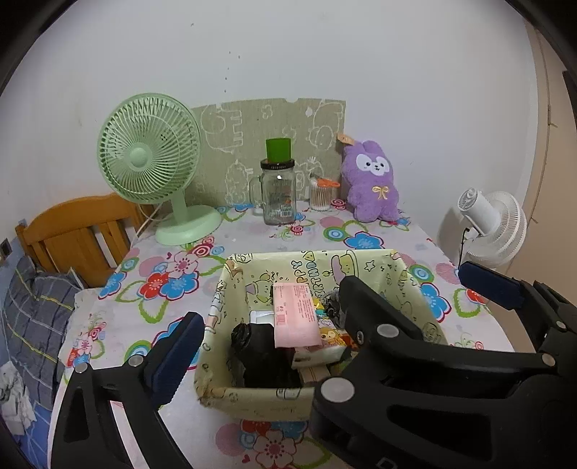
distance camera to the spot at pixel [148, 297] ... 31.2 centimetres.
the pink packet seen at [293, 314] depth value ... 19.6 centimetres.
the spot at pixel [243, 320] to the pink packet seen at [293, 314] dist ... 8.0 centimetres.
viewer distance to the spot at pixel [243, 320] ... 24.6 centimetres.
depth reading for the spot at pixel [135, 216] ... 52.3 centimetres.
